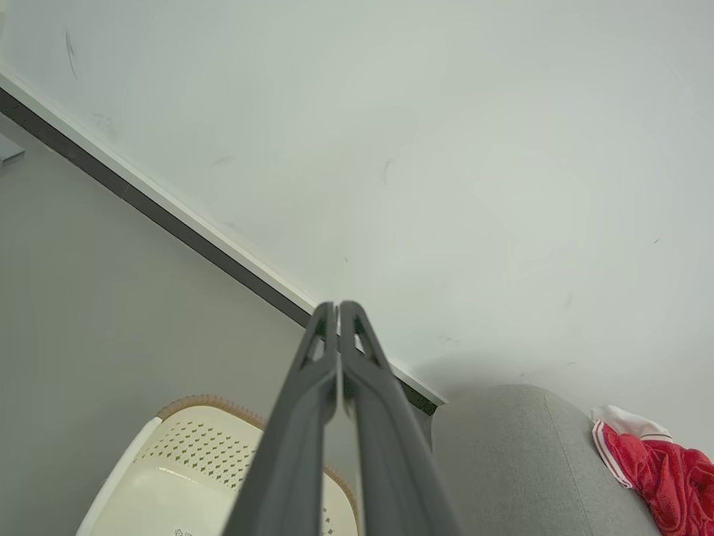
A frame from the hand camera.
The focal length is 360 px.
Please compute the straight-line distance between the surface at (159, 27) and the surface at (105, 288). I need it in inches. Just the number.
15
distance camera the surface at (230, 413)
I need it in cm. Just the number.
40
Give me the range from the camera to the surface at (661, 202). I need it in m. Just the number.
0.59
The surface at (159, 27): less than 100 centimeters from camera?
Yes
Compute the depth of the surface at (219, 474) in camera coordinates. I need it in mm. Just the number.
455
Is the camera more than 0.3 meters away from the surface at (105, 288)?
Yes
